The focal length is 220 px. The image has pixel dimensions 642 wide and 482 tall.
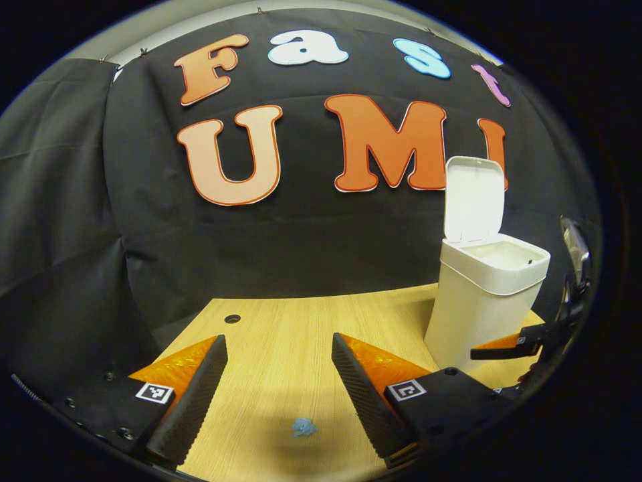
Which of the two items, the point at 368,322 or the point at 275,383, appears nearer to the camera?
the point at 275,383

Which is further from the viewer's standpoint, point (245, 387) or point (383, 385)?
point (245, 387)

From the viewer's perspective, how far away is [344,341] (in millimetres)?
130

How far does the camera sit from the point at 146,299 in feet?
1.57

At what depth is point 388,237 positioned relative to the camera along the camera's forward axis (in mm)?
629

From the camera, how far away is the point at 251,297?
0.67 m

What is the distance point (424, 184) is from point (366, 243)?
0.27 meters

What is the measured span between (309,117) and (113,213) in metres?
0.64

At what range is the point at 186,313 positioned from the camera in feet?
1.93

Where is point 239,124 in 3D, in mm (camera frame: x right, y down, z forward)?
(-206, -371, 482)

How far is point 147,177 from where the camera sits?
1.512 feet

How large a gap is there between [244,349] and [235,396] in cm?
15.7

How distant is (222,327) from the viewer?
50.1 cm

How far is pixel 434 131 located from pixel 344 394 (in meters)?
0.76

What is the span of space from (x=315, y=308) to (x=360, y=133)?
57.8 cm

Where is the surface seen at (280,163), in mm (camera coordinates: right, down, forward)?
(-101, -237, 535)

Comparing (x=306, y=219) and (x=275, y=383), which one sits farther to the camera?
(x=306, y=219)

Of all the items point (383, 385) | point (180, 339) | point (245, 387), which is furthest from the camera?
point (180, 339)

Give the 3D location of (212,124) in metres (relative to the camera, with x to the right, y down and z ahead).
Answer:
(-0.288, -0.390, 0.472)

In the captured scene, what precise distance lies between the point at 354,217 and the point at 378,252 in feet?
0.48

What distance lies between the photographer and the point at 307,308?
2.010ft

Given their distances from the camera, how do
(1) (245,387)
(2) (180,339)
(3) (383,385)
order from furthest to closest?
(2) (180,339) > (1) (245,387) > (3) (383,385)

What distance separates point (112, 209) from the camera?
1.255 feet
